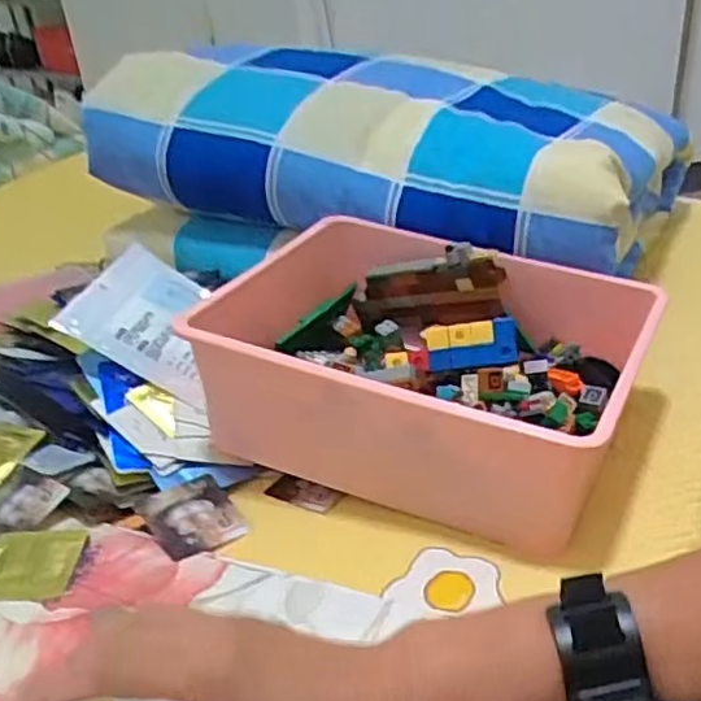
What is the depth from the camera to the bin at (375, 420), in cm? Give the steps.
Opposite edges: (180, 319), (603, 461)
Physical span across the view: about 35.1 cm
Span in the image = sqrt((603 - 180)^2 + (461 - 319)^2) = 446 px
Focal length: about 790 px
Distance = focal length * physical span / span in the image = 790 * 35.1 / 446 = 62.2 cm
